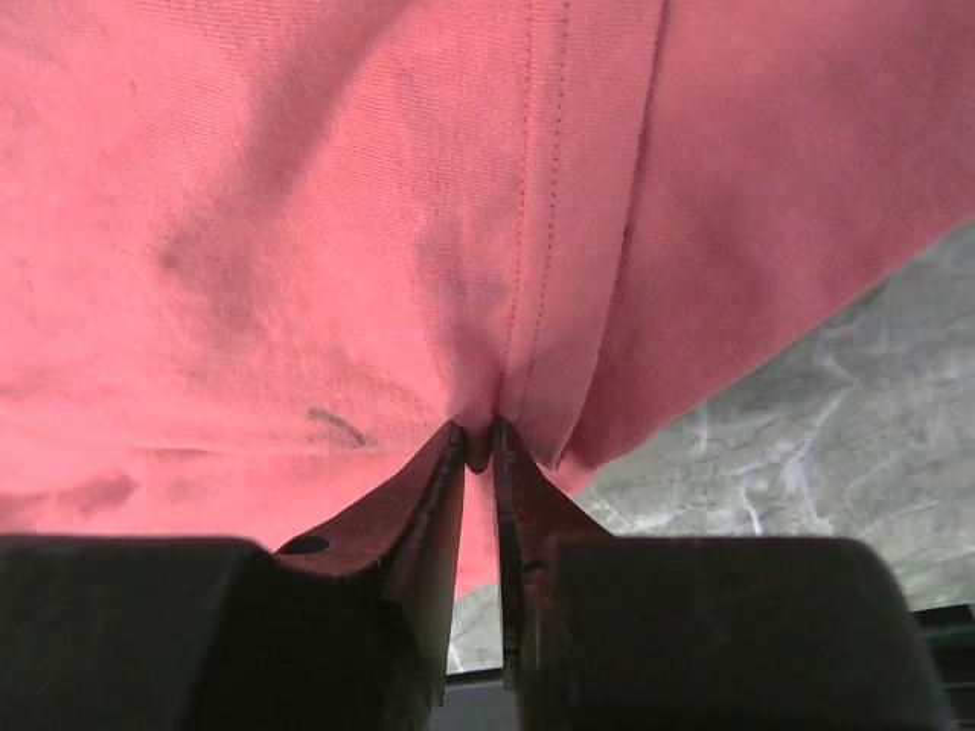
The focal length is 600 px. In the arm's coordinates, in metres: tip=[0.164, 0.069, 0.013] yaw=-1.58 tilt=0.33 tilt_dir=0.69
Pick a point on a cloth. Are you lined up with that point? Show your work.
Cloth: at (310, 232)
Spot straight below the gripper: (478, 436)
Error right in the image ≈ -0.036 m
Error up in the image ≈ 0.051 m
Image right, in the arm's axes = (cos(yaw), sin(yaw)) = (cos(-1.58), sin(-1.58)) = (-0.009, -1.000)
Image up, in the arm's axes = (-sin(yaw), cos(yaw)) = (1.000, -0.009)
Move = error right · image right + error up · image up = -0.036 · (-0.009, -1.000) + 0.051 · (1.000, -0.009) = (0.051, 0.036) m
New position = tip + move = (0.164, 0.069) + (0.051, 0.036) = (0.215, 0.105) m
Distance to move = √(0.051² + 0.036²) = 0.062 m
Lined up (within 0.02 m)? 0.062 ≥ 0.02, so no
